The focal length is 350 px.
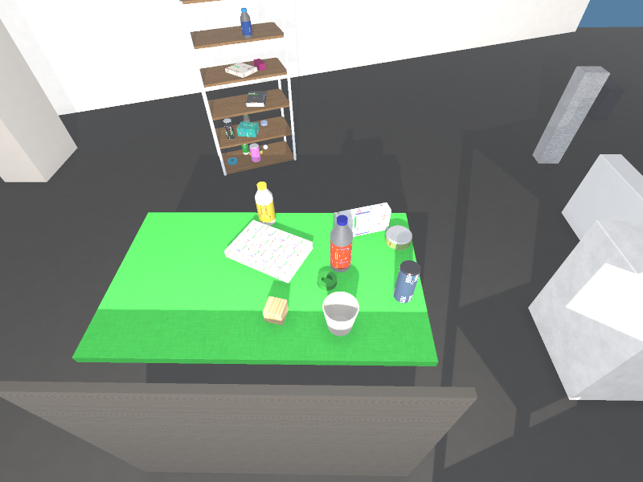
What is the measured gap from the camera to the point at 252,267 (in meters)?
1.08

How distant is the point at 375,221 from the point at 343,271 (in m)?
0.21

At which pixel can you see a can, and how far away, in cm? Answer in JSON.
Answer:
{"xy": [398, 237], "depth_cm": 111.2}

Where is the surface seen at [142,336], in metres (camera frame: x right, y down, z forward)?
(-0.474, 0.254, 0.924)

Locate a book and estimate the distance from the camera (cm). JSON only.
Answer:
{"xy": [269, 251], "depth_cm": 108.9}

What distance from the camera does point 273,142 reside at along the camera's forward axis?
2776mm

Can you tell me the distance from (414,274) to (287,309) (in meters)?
0.35

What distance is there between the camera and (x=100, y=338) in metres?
0.92

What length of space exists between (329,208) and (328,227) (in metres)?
1.05

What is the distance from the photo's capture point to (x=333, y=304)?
925 millimetres

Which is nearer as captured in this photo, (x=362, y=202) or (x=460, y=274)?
(x=460, y=274)

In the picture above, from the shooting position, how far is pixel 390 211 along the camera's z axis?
1.12 m

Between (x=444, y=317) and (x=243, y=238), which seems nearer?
(x=243, y=238)

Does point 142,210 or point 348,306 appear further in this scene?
point 142,210

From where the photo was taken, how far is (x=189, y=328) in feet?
3.08

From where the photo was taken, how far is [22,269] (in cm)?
192.3

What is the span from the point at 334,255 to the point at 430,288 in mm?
967

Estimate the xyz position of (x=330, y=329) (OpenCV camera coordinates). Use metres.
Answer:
(0.024, 0.231, 0.909)

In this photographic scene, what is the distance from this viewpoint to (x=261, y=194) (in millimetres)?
1116
